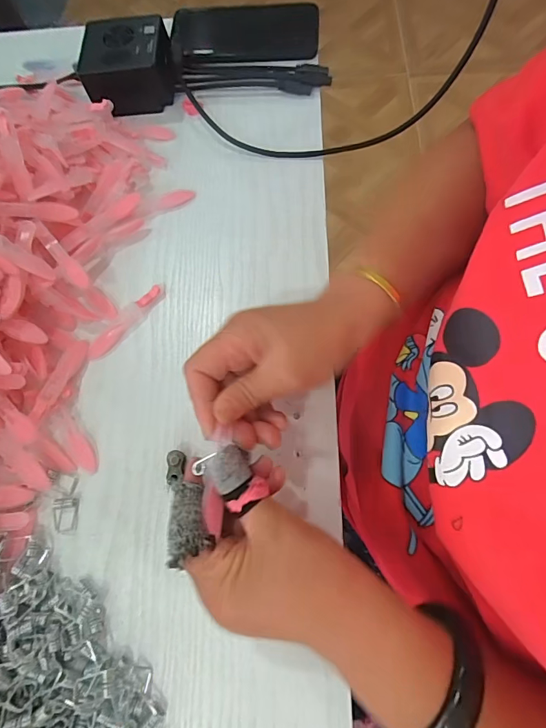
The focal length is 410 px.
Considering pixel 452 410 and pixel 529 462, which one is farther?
pixel 452 410

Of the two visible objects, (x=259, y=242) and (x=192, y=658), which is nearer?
(x=192, y=658)

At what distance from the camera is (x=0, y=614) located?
0.261m

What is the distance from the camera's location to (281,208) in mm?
350

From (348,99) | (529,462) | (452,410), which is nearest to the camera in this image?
(529,462)

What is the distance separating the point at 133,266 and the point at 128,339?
0.219 ft

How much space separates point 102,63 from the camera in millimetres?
350

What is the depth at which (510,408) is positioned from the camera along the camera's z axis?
0.213 metres

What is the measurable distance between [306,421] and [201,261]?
16.1 cm

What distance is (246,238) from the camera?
0.342 metres

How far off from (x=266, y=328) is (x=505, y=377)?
5.14 inches

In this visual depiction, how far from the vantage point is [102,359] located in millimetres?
324

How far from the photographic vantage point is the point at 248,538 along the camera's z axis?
216mm

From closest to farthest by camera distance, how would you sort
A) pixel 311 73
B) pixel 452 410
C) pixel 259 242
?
pixel 452 410
pixel 259 242
pixel 311 73

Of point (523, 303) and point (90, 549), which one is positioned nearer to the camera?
point (523, 303)

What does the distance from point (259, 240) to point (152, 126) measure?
0.175m

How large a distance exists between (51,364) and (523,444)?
0.320m

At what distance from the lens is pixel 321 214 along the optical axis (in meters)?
0.345

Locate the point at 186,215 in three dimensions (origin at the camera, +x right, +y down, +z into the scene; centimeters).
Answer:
(-7.8, -13.5, 35.6)

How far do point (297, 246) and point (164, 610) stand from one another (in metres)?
0.281

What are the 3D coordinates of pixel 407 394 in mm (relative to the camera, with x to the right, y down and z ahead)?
(107, 22, 328)

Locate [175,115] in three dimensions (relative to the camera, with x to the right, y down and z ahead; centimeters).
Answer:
(-9.8, -25.0, 38.8)

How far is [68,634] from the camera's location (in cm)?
27.0
